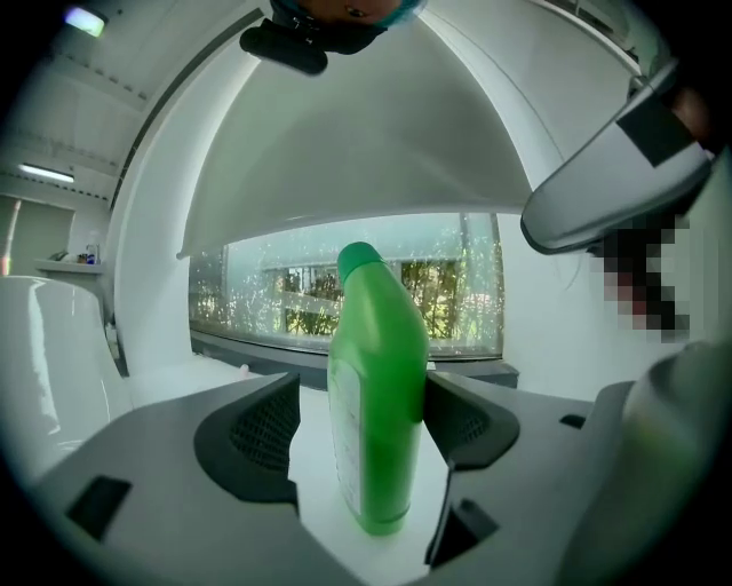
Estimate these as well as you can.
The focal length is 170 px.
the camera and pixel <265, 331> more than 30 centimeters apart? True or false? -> true
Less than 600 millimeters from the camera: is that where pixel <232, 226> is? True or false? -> true
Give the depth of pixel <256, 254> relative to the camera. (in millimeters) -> ~610 millimeters
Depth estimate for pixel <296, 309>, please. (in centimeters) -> ~55.6 centimeters
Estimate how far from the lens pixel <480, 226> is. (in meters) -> ~0.375 meters
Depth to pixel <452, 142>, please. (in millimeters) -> ~189 millimeters
